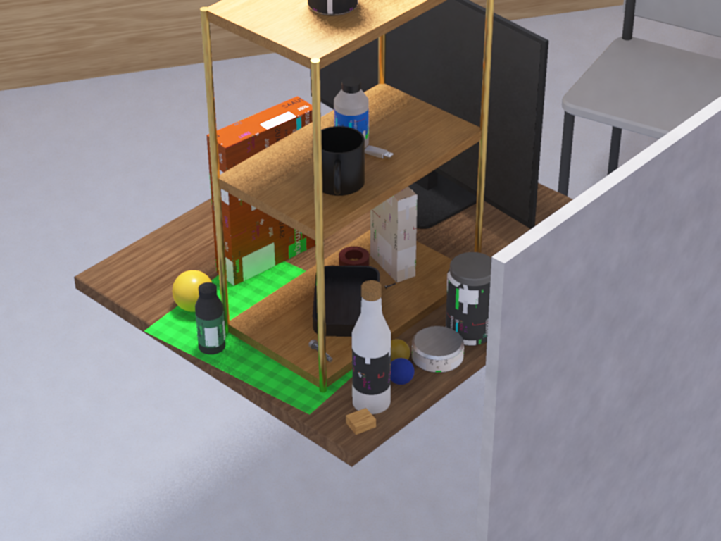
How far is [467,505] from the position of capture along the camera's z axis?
3.635 meters

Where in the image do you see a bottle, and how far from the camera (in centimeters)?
(210, 320), 260.8 centimeters

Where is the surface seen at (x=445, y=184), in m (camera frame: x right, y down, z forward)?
(0.160, -0.161, 3.029)

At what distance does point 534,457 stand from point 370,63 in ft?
3.144

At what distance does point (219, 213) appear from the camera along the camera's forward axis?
2549 millimetres

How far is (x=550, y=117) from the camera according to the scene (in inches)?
195.03

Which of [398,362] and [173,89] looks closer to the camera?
[398,362]

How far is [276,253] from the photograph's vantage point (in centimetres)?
283.1

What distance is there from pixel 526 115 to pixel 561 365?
59.4cm

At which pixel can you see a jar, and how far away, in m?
(469, 296), 2.600 m

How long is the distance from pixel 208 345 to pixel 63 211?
2031 millimetres

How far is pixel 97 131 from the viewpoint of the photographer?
489.9cm

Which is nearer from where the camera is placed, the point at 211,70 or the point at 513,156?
the point at 211,70

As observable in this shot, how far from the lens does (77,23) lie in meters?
5.026

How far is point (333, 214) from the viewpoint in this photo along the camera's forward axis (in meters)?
2.431

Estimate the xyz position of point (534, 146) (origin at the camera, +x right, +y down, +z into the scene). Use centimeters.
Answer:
(29.2, -20.9, 271.1)

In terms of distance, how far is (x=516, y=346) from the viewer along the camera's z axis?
6.957 ft

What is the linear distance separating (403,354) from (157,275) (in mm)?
497

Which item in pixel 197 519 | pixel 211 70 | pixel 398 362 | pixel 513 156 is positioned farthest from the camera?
pixel 197 519
